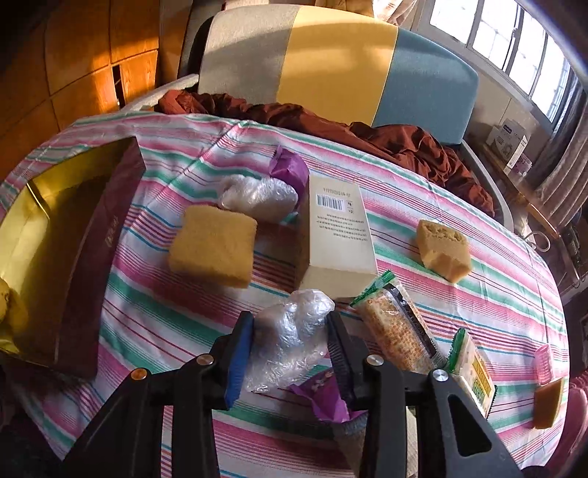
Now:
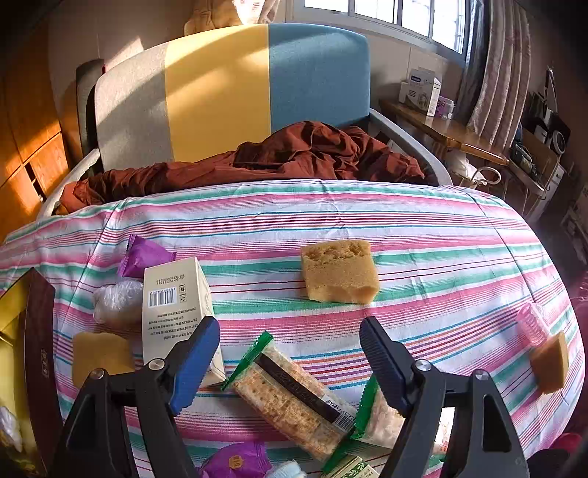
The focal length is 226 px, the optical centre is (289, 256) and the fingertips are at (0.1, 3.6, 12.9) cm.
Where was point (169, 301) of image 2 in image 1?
[337, 208]
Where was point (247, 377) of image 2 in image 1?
[380, 298]
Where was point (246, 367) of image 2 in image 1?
[375, 291]
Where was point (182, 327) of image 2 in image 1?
[352, 232]
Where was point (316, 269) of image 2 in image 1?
[433, 238]
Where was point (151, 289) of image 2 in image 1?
[318, 192]
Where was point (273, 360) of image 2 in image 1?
[399, 291]
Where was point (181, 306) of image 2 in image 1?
[349, 216]
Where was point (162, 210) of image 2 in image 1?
[293, 143]
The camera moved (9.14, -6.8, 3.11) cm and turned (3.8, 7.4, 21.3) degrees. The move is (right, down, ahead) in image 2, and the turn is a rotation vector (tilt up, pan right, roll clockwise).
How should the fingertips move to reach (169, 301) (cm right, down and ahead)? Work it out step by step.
Match in image 1: (337, 208)
Lens distortion: too large to triangulate
Depth by eye ≈ 15.0 cm
Right of the camera ≈ -9.0 cm
Down from the camera ≈ 3.4 cm
From the fingertips = (right, down, depth) - fingertips = (-9.0, 3.4, 15.0) - (0.1, 3.6, 12.9) = (-9.1, -0.2, 2.1) cm
Between the fingers? no
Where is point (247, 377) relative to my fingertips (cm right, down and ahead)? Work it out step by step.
Match in image 1: (380, 298)
Lens distortion: too large to triangulate
Depth by eye ≈ 14.6 cm
Right of the camera ≈ -3.0 cm
Down from the camera ≈ 8.8 cm
From the fingertips = (right, down, depth) - fingertips = (-3.0, 8.8, 14.6) - (0.1, 3.6, 12.9) = (-3.1, 5.2, 1.7) cm
Between the fingers? no
